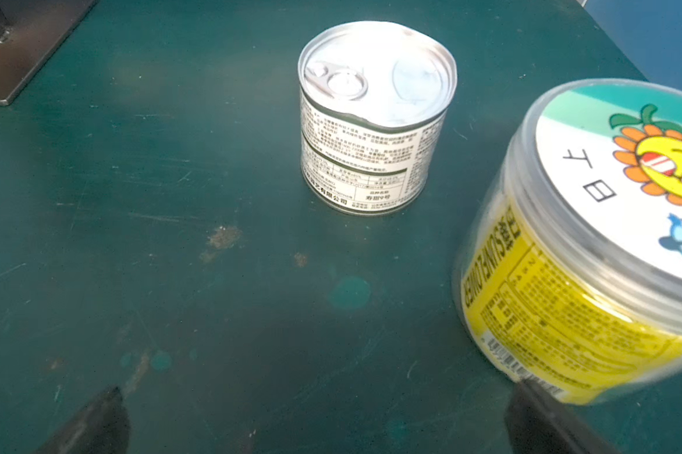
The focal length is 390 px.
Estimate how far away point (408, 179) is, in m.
0.20
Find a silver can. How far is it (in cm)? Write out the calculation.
Pixel: (375, 70)
Edge pixels: (301, 118), (443, 118)
Size in pixels = 443 - 301 = 142 px
Real size ≈ 6.7 cm
Depth = focal length * real size / size in pixels = 390 * 6.7 / 142 = 18.4 cm
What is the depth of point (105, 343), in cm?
17.2
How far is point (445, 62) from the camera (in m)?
0.20
